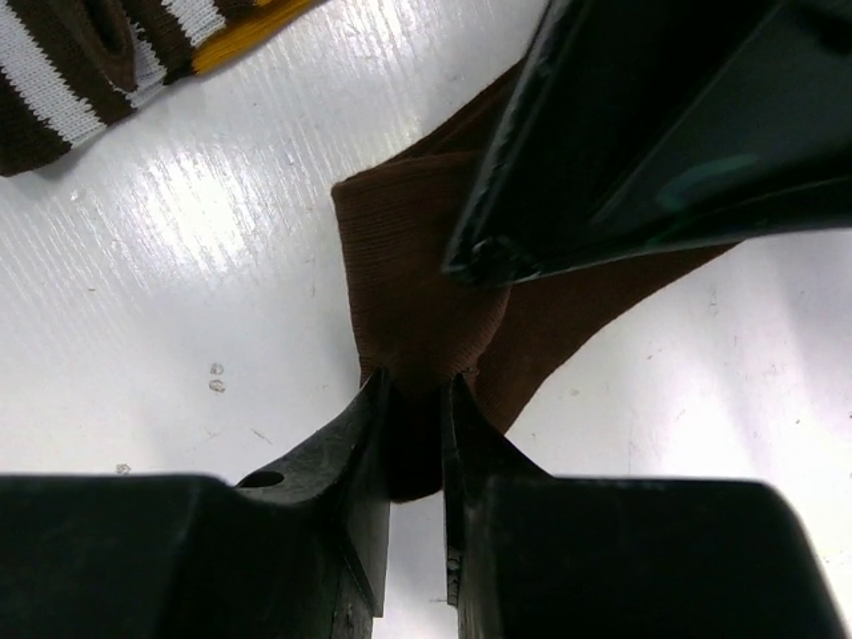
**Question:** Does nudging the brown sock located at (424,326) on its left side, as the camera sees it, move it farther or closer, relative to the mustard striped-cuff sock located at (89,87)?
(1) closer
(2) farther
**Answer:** (2)

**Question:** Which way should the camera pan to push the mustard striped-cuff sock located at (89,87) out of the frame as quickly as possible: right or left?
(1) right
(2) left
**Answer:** (1)

